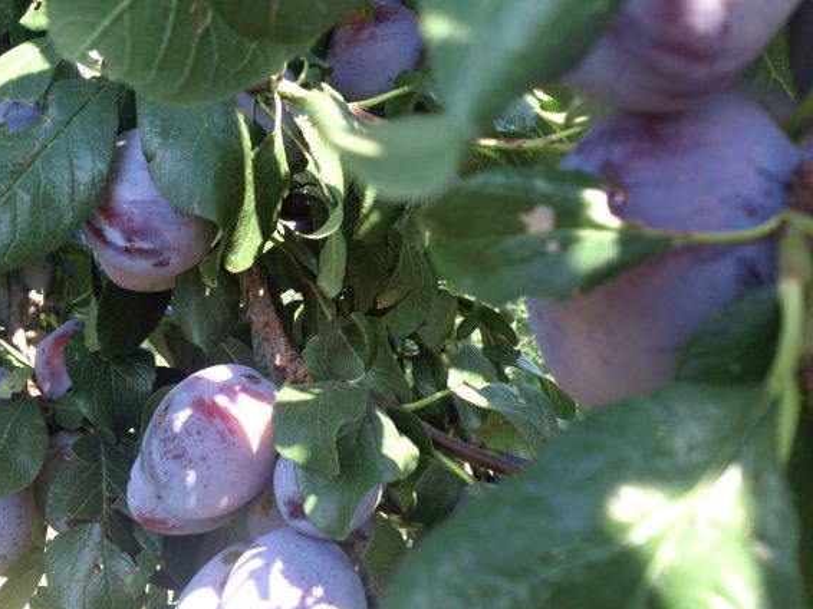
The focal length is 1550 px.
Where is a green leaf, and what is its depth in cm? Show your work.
Position in the image: (530, 234)
Endpoints: (430, 231), (671, 240)
Size in the image = sqrt((671 - 430)^2 + (240 - 231)^2) = 241 px
True size ≈ 4.1 cm
Distance = focal length * true size / size in the image = 1550 * 4.1 / 241 = 26.4 cm
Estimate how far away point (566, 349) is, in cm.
29.2
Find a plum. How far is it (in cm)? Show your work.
Position in the image: (681, 282)
Endpoints: (581, 400), (744, 98)
Size in the image = sqrt((744 - 581)^2 + (400 - 98)^2) = 343 px
True size ≈ 6.2 cm
Distance = focal length * true size / size in the image = 1550 * 6.2 / 343 = 28.0 cm
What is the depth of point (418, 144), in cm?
22.2
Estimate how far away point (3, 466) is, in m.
0.585
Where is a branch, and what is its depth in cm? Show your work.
Position in the image: (272, 329)
Endpoints: (246, 272), (295, 382)
Size in the image = sqrt((295 - 246)^2 + (382 - 272)^2) = 120 px
True size ≈ 4.3 cm
Distance = focal length * true size / size in the image = 1550 * 4.3 / 120 = 55.5 cm
